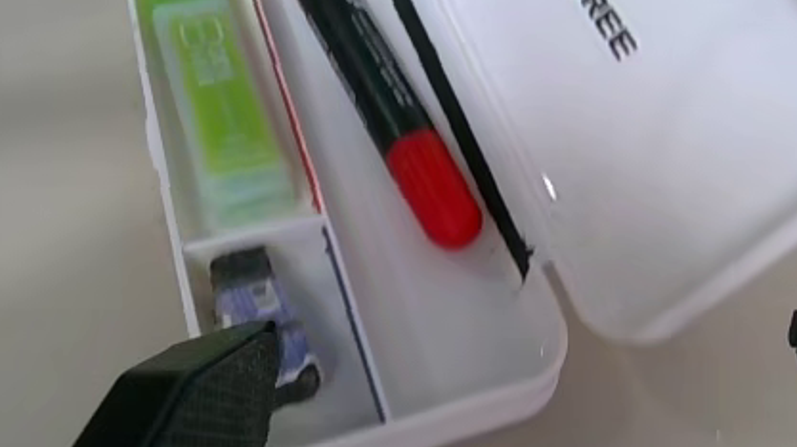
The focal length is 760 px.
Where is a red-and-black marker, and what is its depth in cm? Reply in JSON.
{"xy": [432, 184], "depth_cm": 22.1}
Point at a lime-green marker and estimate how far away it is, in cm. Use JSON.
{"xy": [241, 169], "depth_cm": 21.3}
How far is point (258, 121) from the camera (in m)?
0.221
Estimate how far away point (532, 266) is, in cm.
22.6
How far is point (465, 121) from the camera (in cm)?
23.3
